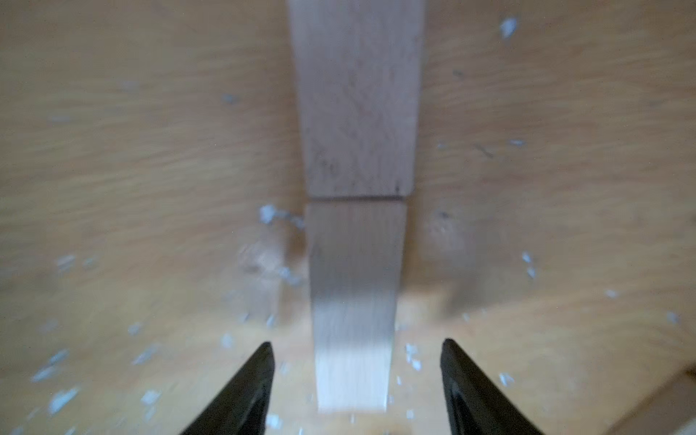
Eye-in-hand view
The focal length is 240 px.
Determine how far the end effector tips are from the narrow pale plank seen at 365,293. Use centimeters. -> 2.8 cm.
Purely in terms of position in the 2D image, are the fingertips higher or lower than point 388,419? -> Higher.
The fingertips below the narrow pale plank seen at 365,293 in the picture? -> Yes.
